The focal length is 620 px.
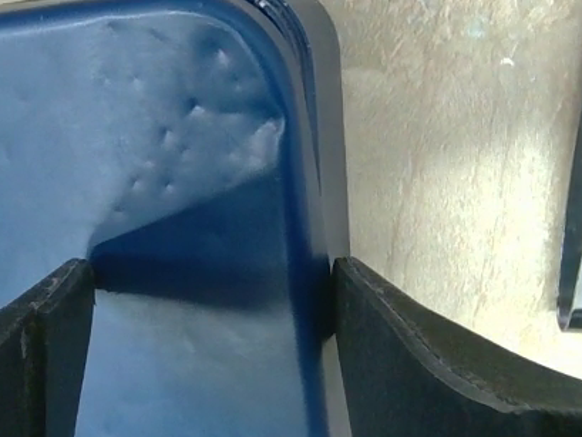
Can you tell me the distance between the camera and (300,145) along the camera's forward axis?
0.12 meters

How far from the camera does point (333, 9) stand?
0.588 feet

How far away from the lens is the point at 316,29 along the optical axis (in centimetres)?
15.9

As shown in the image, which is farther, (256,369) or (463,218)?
(463,218)

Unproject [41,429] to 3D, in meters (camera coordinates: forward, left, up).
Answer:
(0.100, 0.042, -0.035)

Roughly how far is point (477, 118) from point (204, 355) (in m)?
0.10

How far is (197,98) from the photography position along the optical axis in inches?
4.84

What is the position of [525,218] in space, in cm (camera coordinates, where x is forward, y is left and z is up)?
(18.9, -6.8, 0.0)

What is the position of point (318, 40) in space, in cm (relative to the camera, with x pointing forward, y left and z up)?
(15.8, -0.6, 4.5)

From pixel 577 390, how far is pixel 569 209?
4.61 inches

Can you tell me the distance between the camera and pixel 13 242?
145mm

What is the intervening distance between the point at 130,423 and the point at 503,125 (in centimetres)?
13.1

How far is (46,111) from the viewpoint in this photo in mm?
131

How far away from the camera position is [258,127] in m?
0.12

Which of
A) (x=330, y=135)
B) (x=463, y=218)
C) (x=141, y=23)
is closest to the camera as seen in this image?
(x=141, y=23)

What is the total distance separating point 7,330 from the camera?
9.2 cm

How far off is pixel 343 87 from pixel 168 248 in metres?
0.08

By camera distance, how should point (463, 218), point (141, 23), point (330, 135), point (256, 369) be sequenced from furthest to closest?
point (463, 218)
point (330, 135)
point (256, 369)
point (141, 23)

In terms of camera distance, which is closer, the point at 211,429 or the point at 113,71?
the point at 113,71

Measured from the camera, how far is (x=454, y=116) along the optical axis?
0.601 ft

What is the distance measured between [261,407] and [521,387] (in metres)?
0.08

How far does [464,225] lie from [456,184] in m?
0.01

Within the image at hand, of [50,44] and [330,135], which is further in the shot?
[330,135]
